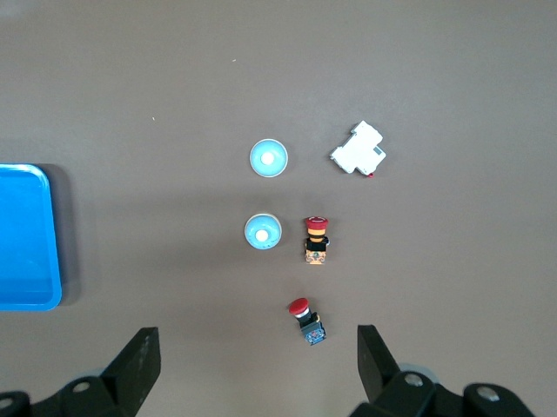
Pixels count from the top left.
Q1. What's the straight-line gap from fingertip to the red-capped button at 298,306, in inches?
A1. 17.5

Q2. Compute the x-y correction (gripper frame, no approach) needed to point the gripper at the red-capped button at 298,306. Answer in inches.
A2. right: 1.9, down: 6.2

